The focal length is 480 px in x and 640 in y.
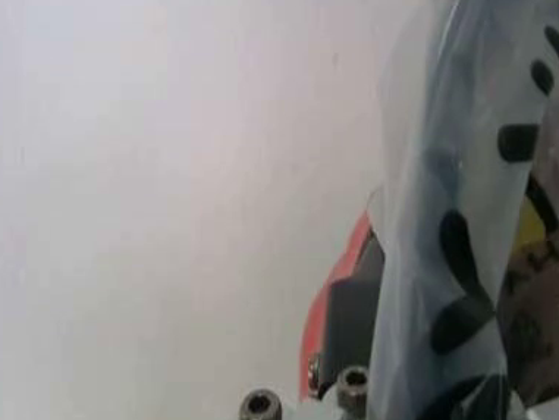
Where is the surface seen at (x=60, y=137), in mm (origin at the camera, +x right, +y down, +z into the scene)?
(-154, -37, 370)

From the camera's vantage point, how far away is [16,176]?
0.370m

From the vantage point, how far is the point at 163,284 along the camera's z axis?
1.332 feet

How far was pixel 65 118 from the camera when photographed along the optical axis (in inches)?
14.49

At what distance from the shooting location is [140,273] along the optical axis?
401 millimetres

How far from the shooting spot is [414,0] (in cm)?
39.9

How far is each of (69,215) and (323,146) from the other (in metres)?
0.200

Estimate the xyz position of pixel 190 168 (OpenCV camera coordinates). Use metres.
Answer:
(-0.068, -0.024, 0.391)

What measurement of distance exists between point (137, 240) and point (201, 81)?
4.19 inches

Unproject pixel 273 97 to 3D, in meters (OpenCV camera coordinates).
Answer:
(-0.003, -0.067, 0.393)

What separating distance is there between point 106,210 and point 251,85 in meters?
0.132

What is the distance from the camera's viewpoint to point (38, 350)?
15.62 inches

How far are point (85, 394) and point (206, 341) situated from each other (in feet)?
0.331

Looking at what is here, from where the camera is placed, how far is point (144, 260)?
15.70 inches

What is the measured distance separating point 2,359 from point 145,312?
0.107 m

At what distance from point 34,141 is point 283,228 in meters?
0.188

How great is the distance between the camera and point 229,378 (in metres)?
0.435

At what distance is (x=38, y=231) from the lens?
1.245 ft
